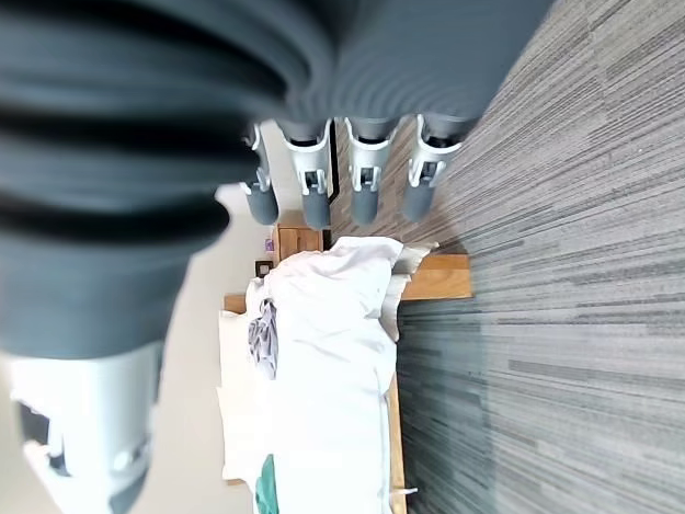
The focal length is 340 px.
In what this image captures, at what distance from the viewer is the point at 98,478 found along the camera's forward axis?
103mm

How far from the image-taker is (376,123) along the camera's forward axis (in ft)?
0.385

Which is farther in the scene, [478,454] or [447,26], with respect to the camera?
[478,454]

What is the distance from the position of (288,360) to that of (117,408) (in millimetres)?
777

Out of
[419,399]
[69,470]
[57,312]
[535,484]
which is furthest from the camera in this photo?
[419,399]

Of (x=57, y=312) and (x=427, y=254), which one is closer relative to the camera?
(x=57, y=312)

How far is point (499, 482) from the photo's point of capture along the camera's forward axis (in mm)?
977

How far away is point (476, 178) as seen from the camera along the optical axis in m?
1.023

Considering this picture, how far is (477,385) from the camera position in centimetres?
105.1

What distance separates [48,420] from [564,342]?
904 millimetres

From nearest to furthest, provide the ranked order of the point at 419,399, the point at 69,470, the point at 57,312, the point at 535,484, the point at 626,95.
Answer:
the point at 57,312, the point at 69,470, the point at 626,95, the point at 535,484, the point at 419,399

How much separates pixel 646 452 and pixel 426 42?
2.857 ft

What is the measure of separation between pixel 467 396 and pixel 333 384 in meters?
0.506

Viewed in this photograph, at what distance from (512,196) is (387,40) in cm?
94.4

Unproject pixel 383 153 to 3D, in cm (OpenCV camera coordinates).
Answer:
(1.7, -4.3, 14.7)

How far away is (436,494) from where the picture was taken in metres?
1.279

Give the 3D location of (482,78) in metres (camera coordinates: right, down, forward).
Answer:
(0.030, -0.039, 0.079)

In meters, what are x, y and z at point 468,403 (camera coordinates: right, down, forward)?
(0.394, 0.461, 1.088)

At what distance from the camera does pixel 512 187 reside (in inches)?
35.54

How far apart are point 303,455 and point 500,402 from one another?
559 millimetres

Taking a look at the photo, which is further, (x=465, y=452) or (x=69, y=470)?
(x=465, y=452)

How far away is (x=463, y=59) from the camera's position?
73mm

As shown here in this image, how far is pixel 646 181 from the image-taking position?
626 mm
